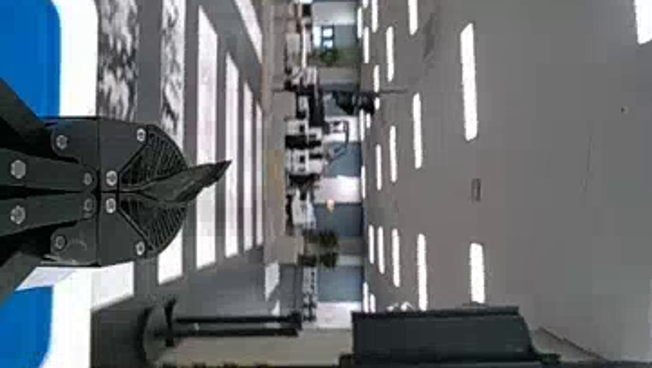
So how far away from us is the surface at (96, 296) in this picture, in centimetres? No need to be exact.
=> 170 centimetres
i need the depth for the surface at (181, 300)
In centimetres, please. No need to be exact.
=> 272 centimetres
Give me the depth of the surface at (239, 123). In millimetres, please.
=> 4636 millimetres
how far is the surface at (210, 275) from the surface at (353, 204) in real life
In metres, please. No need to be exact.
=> 9.03 metres
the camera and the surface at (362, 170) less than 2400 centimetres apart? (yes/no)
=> yes
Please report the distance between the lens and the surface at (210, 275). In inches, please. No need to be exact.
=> 134 inches
